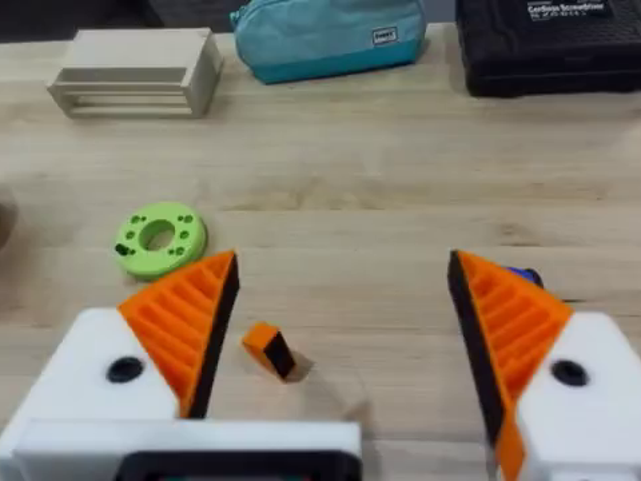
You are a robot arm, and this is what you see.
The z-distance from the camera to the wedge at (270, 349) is 38 centimetres.
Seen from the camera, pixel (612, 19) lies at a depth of 53 centimetres.
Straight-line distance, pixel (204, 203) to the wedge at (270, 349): 22 centimetres.
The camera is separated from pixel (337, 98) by 61 centimetres.
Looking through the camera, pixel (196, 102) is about 60 centimetres away.
